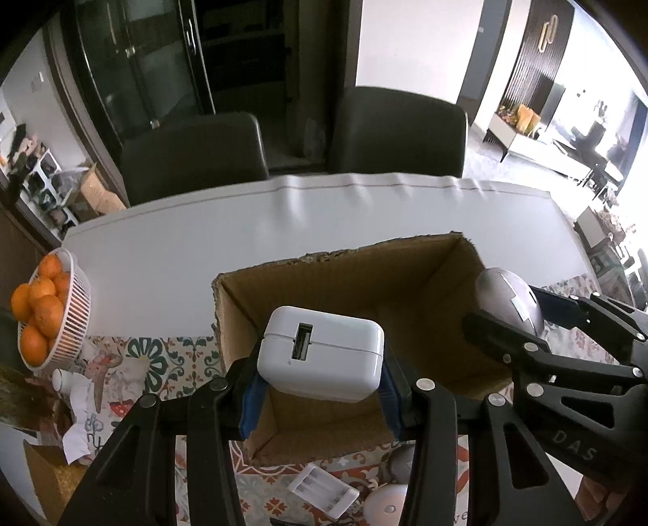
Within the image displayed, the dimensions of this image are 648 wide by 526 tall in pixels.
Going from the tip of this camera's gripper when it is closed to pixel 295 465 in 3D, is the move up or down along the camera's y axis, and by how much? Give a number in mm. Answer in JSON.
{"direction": "down", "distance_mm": 199}

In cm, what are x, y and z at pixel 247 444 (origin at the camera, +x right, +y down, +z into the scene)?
(-4.9, 11.3, 13.2)

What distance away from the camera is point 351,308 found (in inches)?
11.84

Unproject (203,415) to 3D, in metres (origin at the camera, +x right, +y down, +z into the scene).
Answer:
(-0.035, 0.042, 0.060)

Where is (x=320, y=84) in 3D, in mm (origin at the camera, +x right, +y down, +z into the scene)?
(-3, -1063, 1089)

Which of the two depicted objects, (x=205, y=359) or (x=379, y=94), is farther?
(x=379, y=94)

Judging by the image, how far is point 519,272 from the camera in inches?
14.62

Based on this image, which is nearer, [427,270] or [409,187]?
[427,270]

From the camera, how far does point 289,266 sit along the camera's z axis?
7.66 inches

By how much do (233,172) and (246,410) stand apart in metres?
0.499

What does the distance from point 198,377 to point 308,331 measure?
11.13 inches

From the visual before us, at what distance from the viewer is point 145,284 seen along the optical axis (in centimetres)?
34.7

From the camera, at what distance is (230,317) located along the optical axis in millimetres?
193

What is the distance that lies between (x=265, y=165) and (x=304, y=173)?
3.686 feet

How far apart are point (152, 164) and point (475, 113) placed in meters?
3.124

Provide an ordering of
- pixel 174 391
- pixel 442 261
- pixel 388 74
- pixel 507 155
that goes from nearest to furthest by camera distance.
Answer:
1. pixel 442 261
2. pixel 174 391
3. pixel 388 74
4. pixel 507 155

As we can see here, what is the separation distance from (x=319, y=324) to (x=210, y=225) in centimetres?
38.7

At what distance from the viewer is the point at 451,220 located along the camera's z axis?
42.1 cm

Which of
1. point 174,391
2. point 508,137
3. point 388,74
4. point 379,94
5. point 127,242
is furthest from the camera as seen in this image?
point 508,137

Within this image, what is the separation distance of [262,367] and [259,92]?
2.984 m

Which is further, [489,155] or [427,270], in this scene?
[489,155]

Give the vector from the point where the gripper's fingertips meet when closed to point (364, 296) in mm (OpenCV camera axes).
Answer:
(49, -10, 150)

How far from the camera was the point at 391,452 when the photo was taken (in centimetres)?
24.6

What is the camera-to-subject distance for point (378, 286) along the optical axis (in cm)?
26.5

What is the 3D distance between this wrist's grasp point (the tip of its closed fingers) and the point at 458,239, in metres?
0.174

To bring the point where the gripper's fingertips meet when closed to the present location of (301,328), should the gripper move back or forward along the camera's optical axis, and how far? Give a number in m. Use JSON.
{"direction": "back", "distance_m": 0.045}

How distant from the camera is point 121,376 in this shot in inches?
9.07
